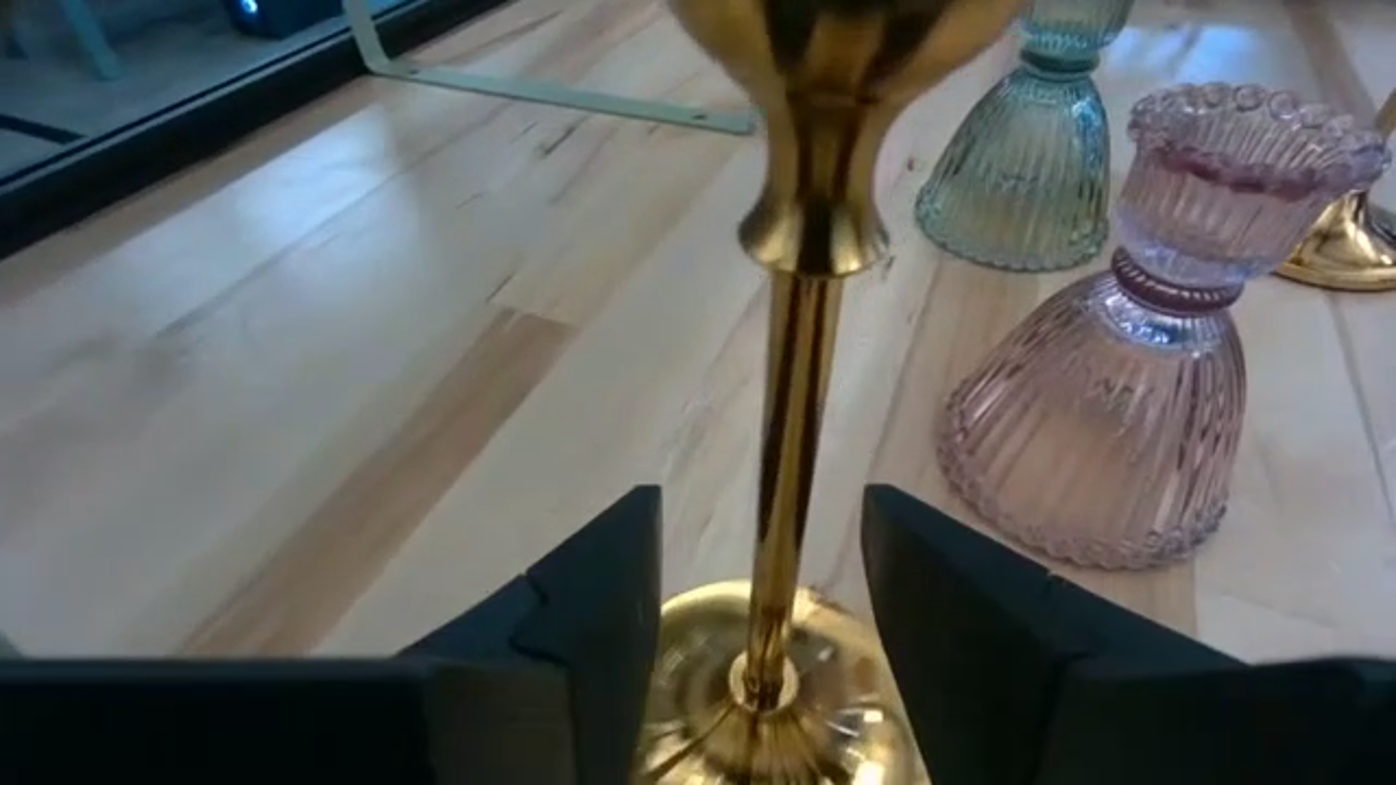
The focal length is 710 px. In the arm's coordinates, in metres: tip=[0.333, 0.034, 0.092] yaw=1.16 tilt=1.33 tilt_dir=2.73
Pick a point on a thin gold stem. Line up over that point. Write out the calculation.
Thin gold stem: pixel (795, 413)
Spot straight below the gripper: (749, 688)
Offset right in the picture ~ -0.002 m
Offset up in the picture ~ -0.020 m, after correcting for the viewing angle (in raw pixels, the point is above the landing spot)
Picture right, in the arm's axes = (cos(yaw), sin(yaw)) = (cos(1.16), sin(1.16)) = (0.399, 0.917)
Picture up, in the arm's axes = (-sin(yaw), cos(yaw)) = (-0.917, 0.399)
Move = offset right * picture right + offset up * picture up = -0.002 * (0.399, 0.917) + (-0.020) * (-0.917, 0.399) = (0.018, -0.010) m
New position = tip + move = (0.333, 0.034) + (0.018, -0.010) = (0.351, 0.024) m
Distance to move = sqrt(0.018**2 + (-0.010)**2) = 0.021 m
Lined up before moving (within 0.02 m)? 0.021 >= 0.02, so no
